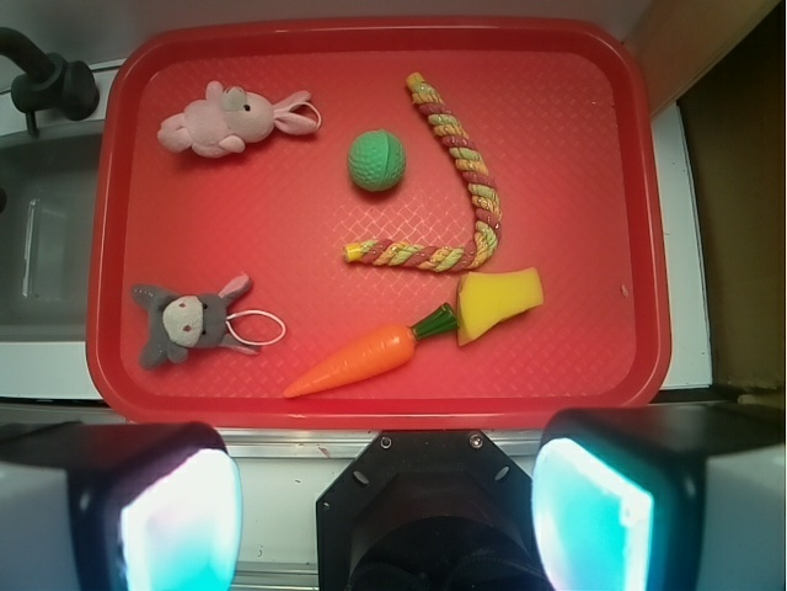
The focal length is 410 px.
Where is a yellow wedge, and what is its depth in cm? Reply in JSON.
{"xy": [498, 302], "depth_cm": 27.2}
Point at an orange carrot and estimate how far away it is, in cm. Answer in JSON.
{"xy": [364, 357], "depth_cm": 28.0}
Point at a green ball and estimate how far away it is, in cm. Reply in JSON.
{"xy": [378, 159], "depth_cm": 27.9}
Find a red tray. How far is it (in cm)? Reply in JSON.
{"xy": [567, 357], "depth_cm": 29.1}
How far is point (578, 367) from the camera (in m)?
0.291
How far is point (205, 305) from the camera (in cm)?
27.9
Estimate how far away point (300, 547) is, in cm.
28.7
